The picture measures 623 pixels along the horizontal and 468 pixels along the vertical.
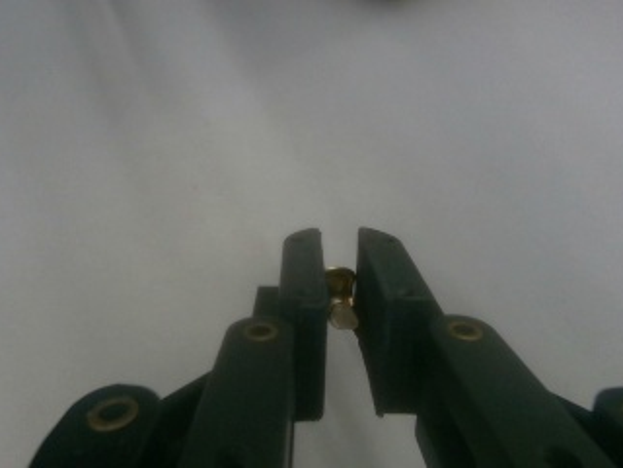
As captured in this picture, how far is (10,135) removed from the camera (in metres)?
0.152

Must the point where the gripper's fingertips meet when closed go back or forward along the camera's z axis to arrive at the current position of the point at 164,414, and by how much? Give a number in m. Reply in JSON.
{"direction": "back", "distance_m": 0.052}

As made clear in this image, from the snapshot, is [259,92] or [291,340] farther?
[259,92]

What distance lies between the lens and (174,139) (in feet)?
0.501

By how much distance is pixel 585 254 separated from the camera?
0.139 metres

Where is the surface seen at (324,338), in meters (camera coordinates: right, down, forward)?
(0.002, 0.019, 0.076)

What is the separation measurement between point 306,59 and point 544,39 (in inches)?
3.79

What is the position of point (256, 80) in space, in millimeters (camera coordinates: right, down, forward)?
(-22, -59, 163)

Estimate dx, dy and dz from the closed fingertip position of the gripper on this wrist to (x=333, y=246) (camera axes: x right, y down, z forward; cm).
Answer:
(0.1, -0.4, 2.6)

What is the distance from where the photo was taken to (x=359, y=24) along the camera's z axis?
17.4 cm

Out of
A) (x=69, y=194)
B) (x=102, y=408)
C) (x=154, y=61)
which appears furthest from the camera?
(x=154, y=61)

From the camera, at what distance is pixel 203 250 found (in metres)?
0.137

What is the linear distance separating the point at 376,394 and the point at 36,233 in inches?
4.87

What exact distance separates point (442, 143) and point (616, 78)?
0.250 ft

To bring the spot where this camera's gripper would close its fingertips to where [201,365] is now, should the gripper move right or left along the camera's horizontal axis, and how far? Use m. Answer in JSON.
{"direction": "left", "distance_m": 0.039}

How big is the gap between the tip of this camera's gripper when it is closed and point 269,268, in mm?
30

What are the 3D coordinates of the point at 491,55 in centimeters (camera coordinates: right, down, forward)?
(7.1, -7.1, 16.9)

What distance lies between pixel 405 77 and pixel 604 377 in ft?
0.395

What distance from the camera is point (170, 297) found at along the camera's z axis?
13.1 centimetres

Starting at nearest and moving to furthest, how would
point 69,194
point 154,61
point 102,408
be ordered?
point 102,408, point 69,194, point 154,61

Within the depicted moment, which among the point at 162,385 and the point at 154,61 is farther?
the point at 154,61

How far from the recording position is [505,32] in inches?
6.82

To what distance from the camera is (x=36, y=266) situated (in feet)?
0.440

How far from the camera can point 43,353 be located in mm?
124

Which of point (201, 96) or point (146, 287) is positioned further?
point (201, 96)

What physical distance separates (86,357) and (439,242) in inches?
4.54
